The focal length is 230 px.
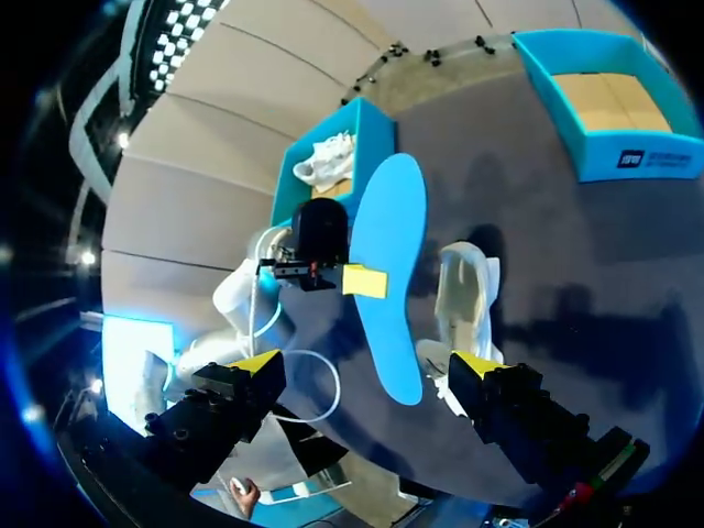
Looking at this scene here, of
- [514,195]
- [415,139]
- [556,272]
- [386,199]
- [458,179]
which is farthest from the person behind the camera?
[415,139]

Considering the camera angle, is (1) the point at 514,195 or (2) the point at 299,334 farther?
(2) the point at 299,334

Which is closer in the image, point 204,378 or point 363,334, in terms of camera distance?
point 204,378

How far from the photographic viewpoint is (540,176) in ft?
1.016

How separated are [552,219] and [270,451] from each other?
1.130 metres

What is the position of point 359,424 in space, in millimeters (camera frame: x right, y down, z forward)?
(-23, 403, 513)

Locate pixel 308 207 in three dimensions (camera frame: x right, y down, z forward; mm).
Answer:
(-70, -74, 259)

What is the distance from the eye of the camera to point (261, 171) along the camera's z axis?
1687mm

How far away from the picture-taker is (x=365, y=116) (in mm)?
469

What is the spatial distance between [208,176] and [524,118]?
6.072 ft

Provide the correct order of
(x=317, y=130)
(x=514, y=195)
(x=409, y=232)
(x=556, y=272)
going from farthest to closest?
(x=317, y=130), (x=514, y=195), (x=556, y=272), (x=409, y=232)

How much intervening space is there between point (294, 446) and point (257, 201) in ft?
5.572

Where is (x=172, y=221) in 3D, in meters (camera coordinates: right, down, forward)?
(-1.418, -0.354, 1.207)

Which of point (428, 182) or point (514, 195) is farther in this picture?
point (428, 182)

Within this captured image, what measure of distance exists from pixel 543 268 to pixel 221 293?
21.48 inches

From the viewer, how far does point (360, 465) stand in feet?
4.602

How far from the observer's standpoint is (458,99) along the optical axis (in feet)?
1.422

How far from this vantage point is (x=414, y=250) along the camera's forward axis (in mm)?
177

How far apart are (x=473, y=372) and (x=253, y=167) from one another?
204.9 cm

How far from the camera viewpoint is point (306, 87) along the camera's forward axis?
1.733m

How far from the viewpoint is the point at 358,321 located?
1.850 ft

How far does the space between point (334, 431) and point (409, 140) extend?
844mm

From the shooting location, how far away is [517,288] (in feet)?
1.085
